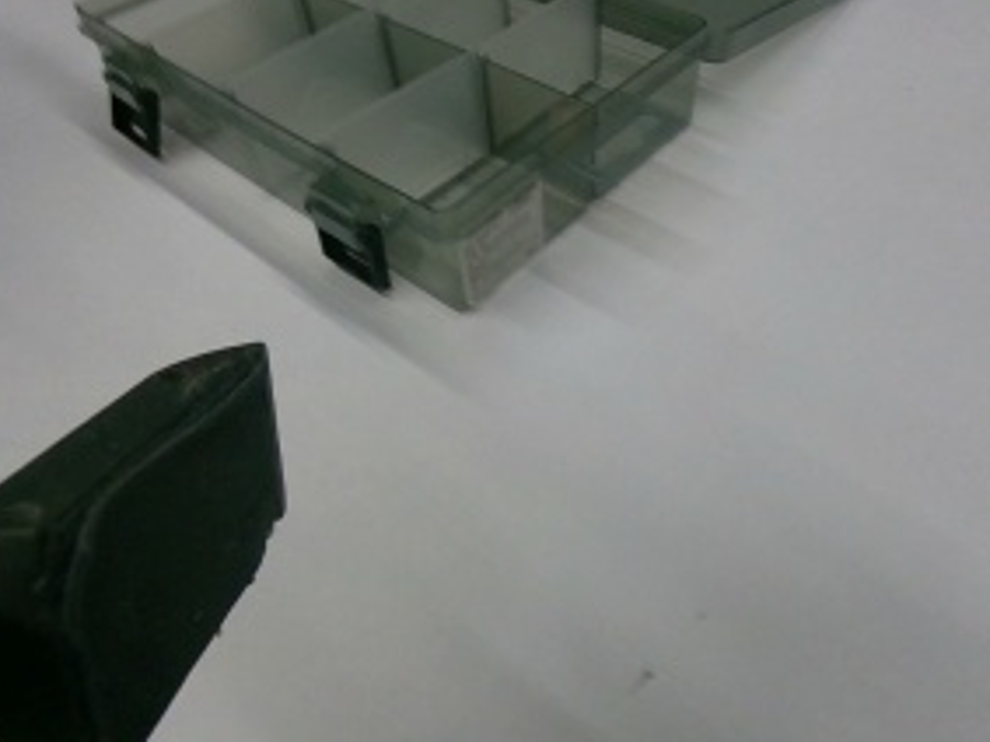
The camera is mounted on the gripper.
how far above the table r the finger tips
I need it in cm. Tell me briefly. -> The fingertips are 8 cm off the table.
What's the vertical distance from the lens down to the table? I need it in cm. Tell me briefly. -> The lens's height over the table is 17 cm.
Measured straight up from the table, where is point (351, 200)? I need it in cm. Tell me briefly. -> Measured up from the table, point (351, 200) is at 3 cm.
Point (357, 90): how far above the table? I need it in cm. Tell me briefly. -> Measured up from the table, point (357, 90) is at 2 cm.
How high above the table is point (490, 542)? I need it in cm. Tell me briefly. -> Measured up from the table, point (490, 542) is at 0 cm.
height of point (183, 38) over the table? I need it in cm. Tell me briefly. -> Relative to the table, the height of point (183, 38) is 4 cm.
